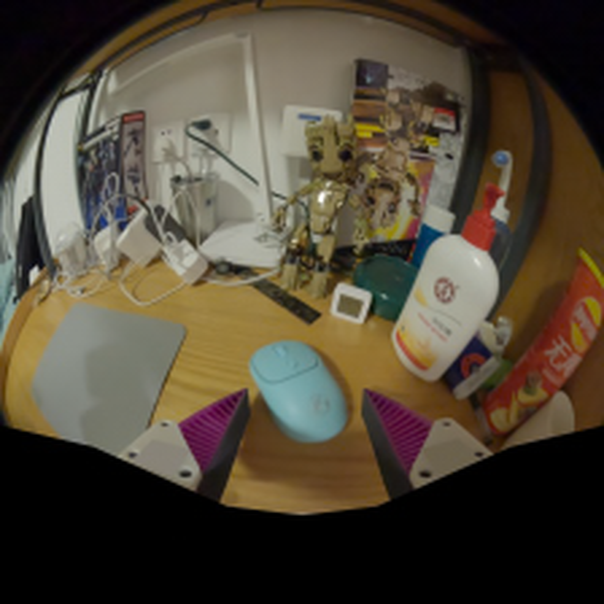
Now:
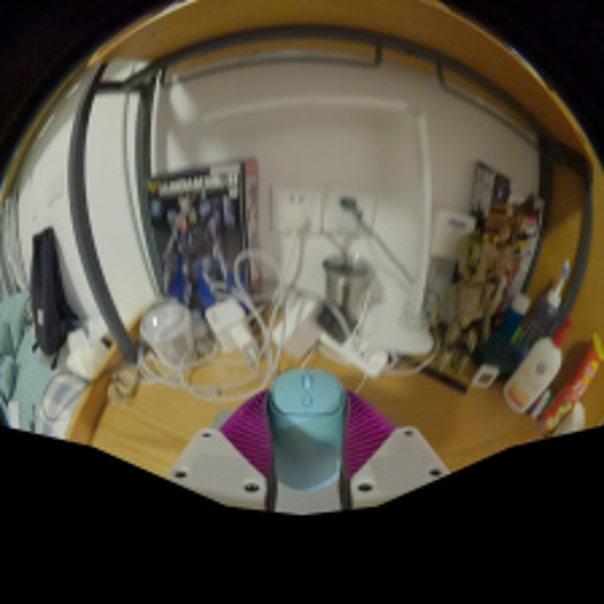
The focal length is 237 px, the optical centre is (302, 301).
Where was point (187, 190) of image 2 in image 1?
[94, 143]
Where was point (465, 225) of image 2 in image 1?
[320, 117]
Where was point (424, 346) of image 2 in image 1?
[268, 258]
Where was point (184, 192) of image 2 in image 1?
[93, 145]
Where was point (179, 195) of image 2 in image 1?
[90, 148]
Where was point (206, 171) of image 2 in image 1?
[104, 127]
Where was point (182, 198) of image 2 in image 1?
[91, 149]
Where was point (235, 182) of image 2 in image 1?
[117, 129]
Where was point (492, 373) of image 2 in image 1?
[361, 299]
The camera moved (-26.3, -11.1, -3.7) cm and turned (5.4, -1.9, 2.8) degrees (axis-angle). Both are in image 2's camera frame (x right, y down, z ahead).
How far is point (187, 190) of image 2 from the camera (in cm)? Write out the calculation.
In image 1: (94, 143)
Lens distortion: too large to triangulate
Depth by eye ≈ 30.9 cm
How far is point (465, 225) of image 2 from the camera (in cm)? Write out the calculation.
In image 1: (320, 117)
Lens distortion: too large to triangulate
Depth by eye ≈ 32.9 cm
